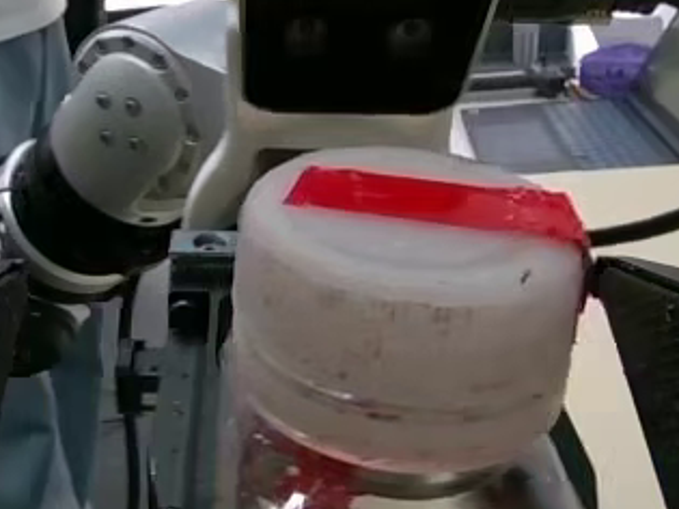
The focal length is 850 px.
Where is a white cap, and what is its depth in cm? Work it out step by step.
Pixel: (397, 344)
Endpoints: (236, 282), (572, 338)
Size in the image = sqrt((572 - 236)**2 + (338 - 282)**2) = 341 px
Physical size ~ 3.6 cm
Depth = focal length * physical size / size in the image = 850 * 3.6 / 341 = 9.0 cm
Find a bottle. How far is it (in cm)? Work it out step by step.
Pixel: (369, 458)
Endpoints: (225, 435), (546, 435)
Size in the image = 546 - 225 = 321 px
Physical size ~ 3.6 cm
Depth = focal length * physical size / size in the image = 850 * 3.6 / 321 = 9.5 cm
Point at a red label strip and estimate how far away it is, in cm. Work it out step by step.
Pixel: (511, 210)
Endpoints: (297, 179), (580, 223)
Size in the image = sqrt((580 - 297)**2 + (223 - 179)**2) = 286 px
Physical size ~ 3.3 cm
Depth = focal length * physical size / size in the image = 850 * 3.3 / 286 = 9.8 cm
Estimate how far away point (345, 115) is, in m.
0.149
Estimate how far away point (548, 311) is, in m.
0.086
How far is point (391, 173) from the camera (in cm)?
10.2
